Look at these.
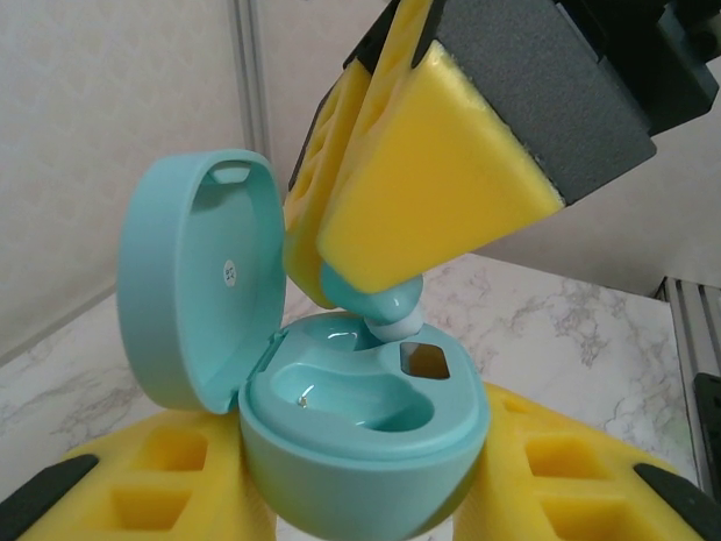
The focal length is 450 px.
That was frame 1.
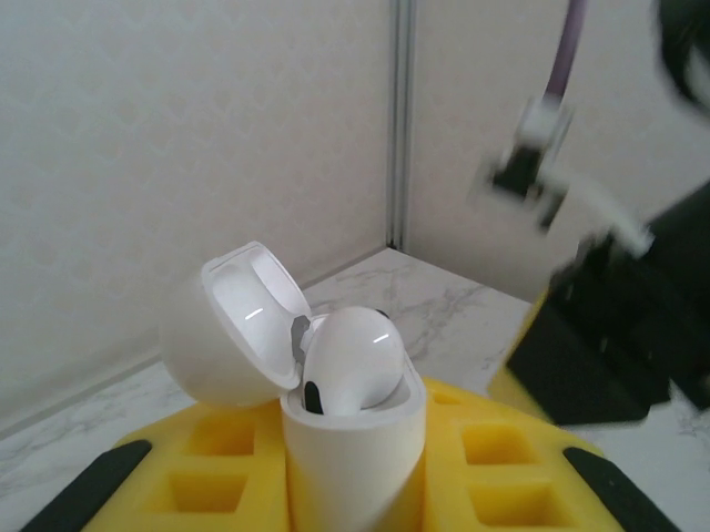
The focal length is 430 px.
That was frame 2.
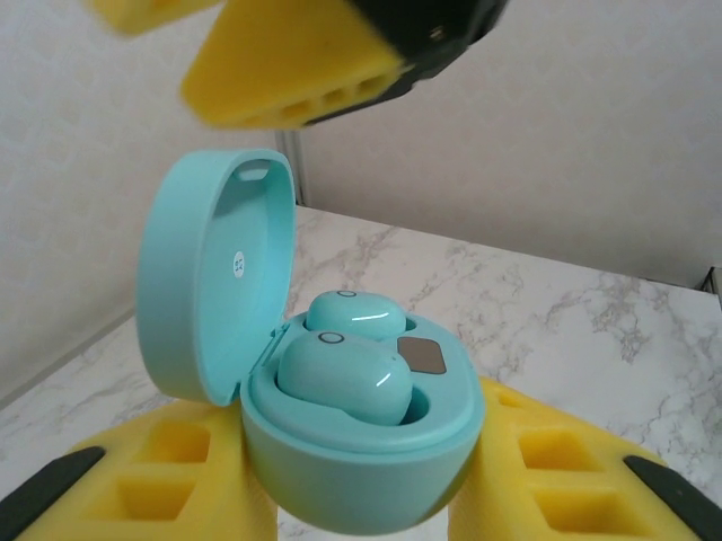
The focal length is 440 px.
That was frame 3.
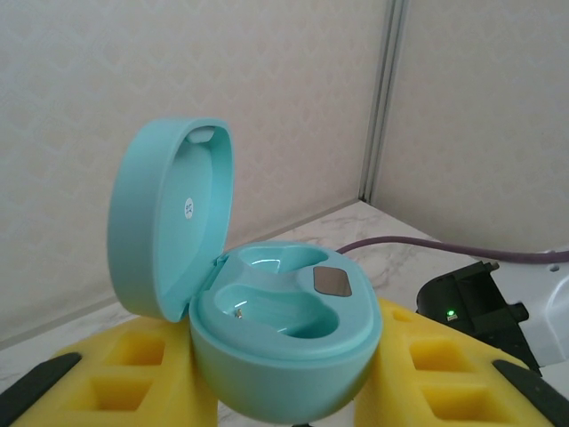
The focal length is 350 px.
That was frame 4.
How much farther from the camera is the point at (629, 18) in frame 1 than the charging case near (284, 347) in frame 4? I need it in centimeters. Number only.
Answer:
4
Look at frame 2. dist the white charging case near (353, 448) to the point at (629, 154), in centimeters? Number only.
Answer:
71
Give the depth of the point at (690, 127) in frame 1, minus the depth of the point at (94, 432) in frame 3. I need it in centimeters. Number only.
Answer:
13
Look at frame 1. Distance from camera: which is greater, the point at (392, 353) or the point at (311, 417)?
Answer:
point at (392, 353)
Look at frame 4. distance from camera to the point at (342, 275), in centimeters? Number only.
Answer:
9
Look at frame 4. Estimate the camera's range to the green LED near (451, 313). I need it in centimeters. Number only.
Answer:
25
